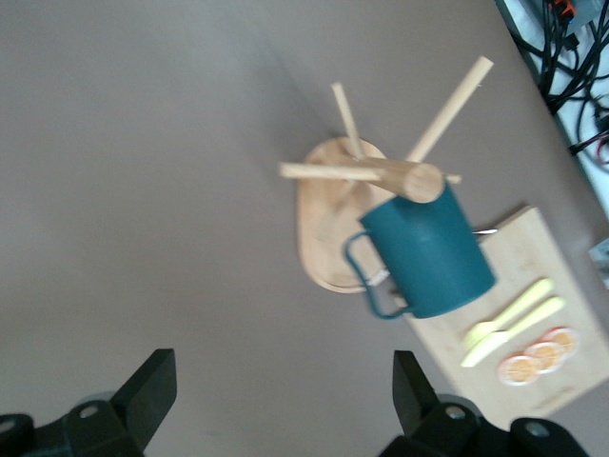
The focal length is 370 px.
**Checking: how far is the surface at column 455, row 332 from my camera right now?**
The surface at column 455, row 332 sits about 55.5cm away.

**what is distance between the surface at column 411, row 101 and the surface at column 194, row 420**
Looks like 57.3cm.

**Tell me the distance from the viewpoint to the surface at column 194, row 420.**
I'd say 57.5cm.

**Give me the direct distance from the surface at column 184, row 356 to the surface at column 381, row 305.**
About 30.5cm.

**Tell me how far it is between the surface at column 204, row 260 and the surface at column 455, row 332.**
Roughly 38.7cm in a straight line.

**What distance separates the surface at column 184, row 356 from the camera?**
Somewhere near 55.0cm.

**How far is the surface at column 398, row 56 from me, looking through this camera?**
Estimated at 47.8cm.

